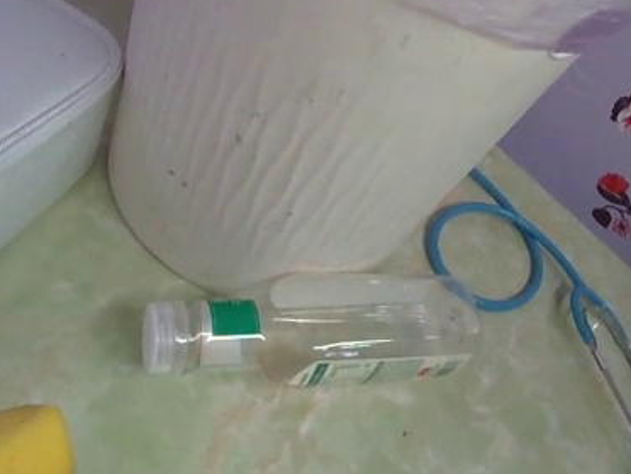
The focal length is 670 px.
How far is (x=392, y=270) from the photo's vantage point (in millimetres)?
515

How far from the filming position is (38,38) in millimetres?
388

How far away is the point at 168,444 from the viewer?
1.230 feet

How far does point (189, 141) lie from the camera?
0.358 m

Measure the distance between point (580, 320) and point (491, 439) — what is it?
148 mm

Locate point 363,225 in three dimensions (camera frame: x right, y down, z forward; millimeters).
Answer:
(28, -7, 384)

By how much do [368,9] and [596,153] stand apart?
51.8 centimetres

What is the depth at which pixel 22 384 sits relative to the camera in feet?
1.195

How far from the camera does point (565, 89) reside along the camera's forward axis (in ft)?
2.248

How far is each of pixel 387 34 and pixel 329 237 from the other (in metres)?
0.148

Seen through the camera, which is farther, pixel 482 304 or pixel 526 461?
pixel 482 304

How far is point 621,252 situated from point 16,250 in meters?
0.607

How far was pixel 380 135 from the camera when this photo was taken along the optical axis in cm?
31.5

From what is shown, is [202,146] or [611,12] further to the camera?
[202,146]

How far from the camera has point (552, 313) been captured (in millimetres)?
559

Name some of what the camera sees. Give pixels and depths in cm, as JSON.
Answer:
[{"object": "blue-tubed stethoscope", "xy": [538, 270], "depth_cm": 57.7}]

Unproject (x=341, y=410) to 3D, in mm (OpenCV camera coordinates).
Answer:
(17, 108, 428)

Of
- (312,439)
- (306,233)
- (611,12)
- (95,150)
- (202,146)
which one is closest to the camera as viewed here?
(611,12)
